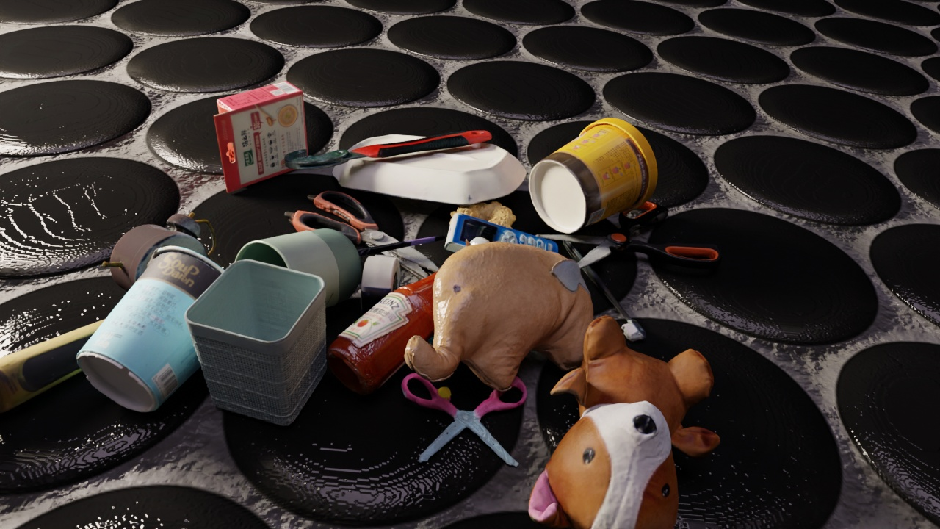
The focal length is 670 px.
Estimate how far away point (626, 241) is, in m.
0.816
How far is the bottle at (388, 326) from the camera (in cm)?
65.8
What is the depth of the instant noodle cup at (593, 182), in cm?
81.0
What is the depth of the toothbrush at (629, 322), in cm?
76.4
